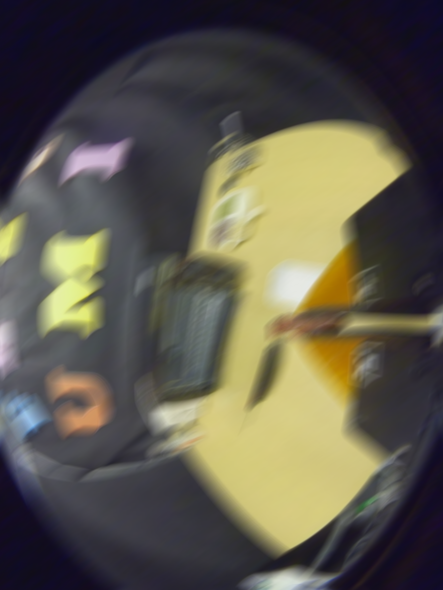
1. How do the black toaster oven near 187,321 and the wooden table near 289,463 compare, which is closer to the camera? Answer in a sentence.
The wooden table is closer.
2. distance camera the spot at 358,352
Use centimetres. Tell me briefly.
Around 6.1 centimeters.
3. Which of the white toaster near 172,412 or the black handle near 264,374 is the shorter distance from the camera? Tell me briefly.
Should be the black handle.
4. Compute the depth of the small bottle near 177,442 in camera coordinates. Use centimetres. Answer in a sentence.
It's 50.3 centimeters away.
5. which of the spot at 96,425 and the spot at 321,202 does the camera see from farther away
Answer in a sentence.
It would be the spot at 96,425.
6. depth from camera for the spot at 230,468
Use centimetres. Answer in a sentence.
That's 40.3 centimeters.
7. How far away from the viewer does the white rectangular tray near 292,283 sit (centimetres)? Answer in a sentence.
It's 33.5 centimeters away.
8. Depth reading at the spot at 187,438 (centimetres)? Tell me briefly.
Looks like 53.0 centimeters.
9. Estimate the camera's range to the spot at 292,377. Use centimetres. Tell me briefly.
Depth: 31.9 centimeters.
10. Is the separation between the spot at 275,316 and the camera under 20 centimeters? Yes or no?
No
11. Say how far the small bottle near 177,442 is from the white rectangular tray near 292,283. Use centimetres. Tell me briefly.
Estimated: 61.6 centimeters.
